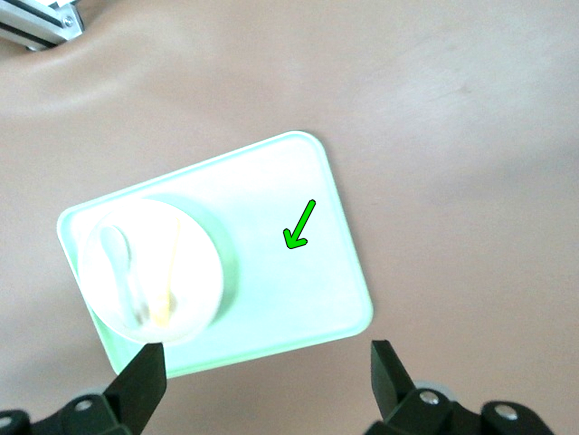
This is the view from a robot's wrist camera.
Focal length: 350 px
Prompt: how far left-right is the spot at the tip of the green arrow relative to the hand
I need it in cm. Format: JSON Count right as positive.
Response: {"right_cm": 1.2}

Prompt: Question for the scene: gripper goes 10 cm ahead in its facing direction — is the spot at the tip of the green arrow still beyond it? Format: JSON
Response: {"value": true}

